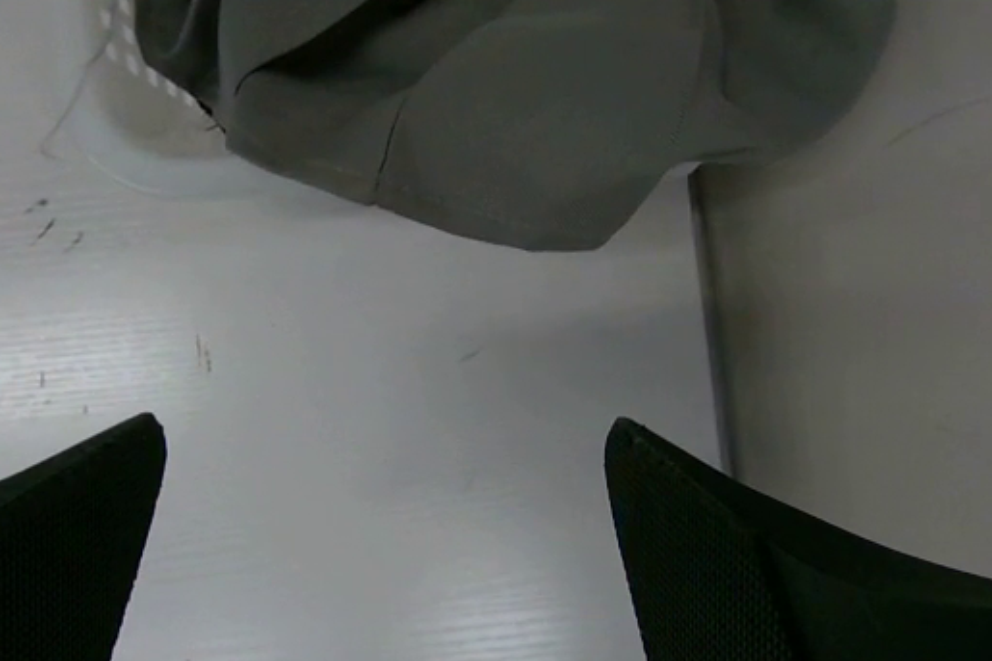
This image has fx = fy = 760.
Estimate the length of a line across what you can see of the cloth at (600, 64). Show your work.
Physical size ≈ 23.4 cm
Endpoints: (151, 64), (875, 64)
Apparent size = 875 − 151 = 724 px
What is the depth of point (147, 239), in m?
0.34
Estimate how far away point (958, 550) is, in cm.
26.7
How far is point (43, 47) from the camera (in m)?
0.33
